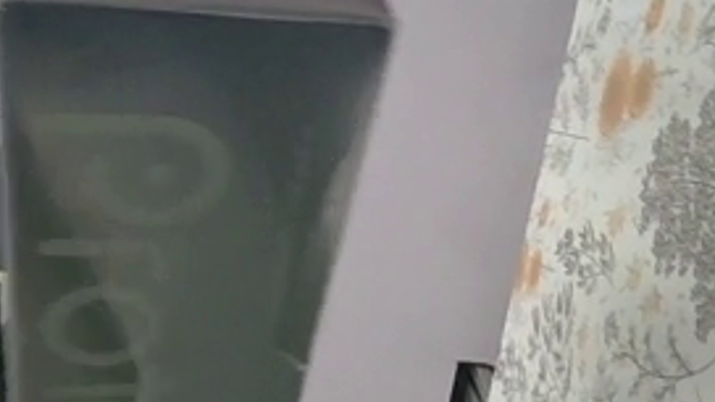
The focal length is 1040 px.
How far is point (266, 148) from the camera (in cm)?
11.6
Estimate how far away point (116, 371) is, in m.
0.140
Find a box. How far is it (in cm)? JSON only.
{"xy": [190, 11], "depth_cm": 10.5}
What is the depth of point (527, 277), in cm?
67.6
